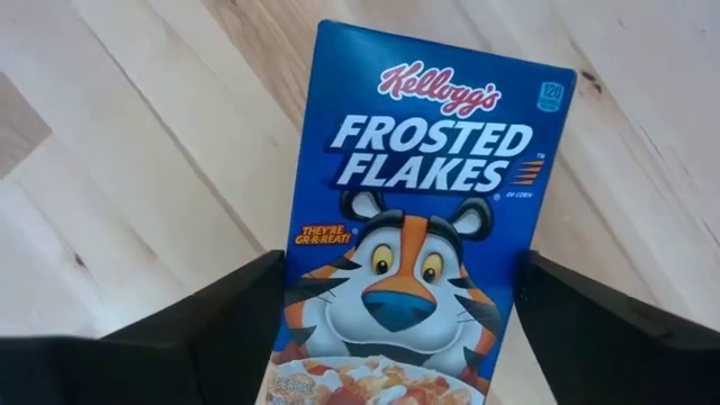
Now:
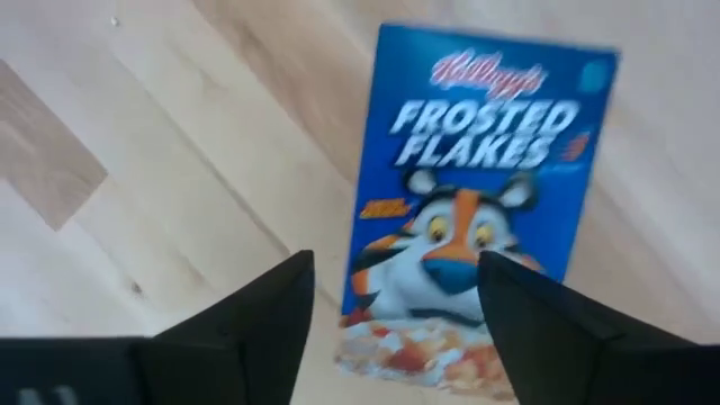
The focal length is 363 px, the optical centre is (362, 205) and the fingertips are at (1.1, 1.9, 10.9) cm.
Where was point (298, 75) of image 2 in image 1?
[273, 39]
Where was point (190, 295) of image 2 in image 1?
[140, 271]
